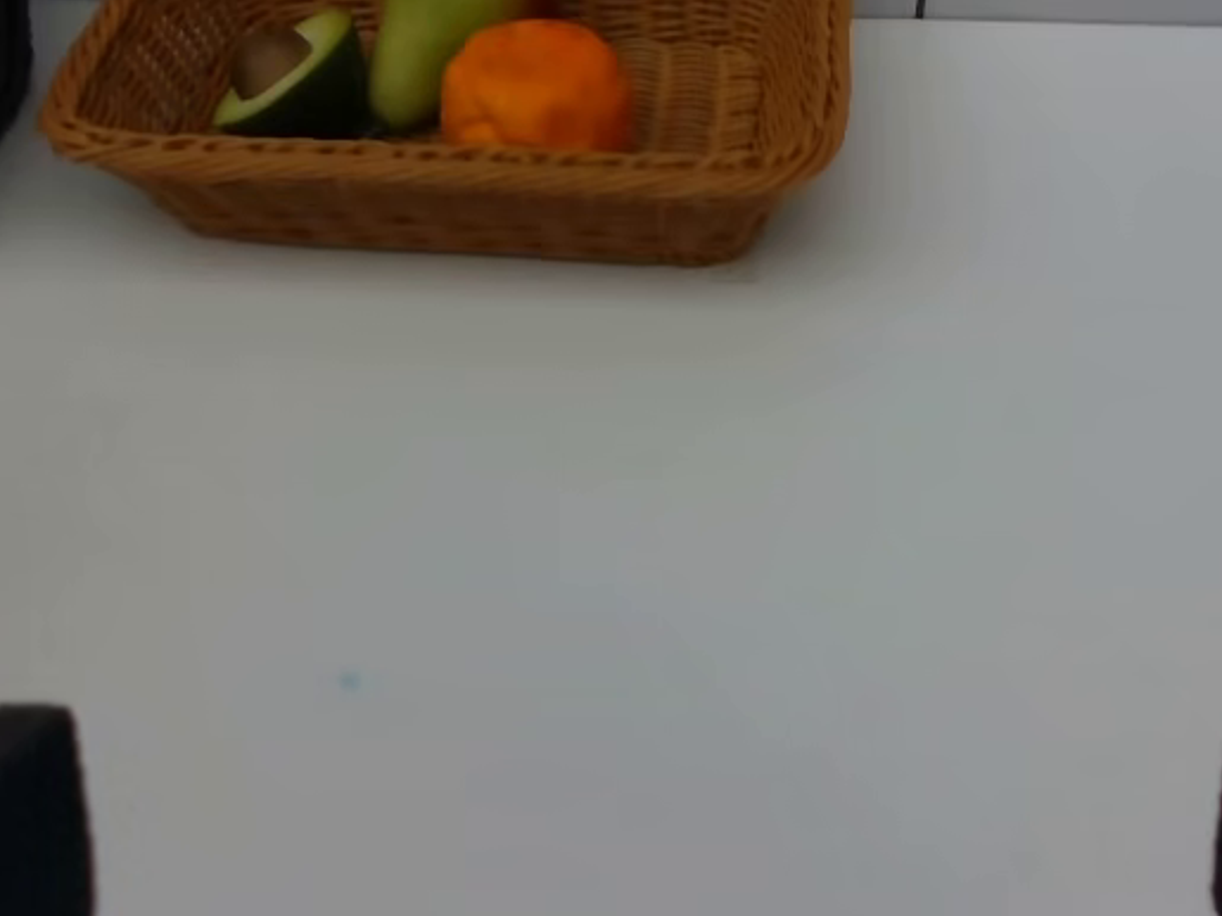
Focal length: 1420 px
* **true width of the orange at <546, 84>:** 7.2 centimeters.
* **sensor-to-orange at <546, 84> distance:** 53.2 centimeters.
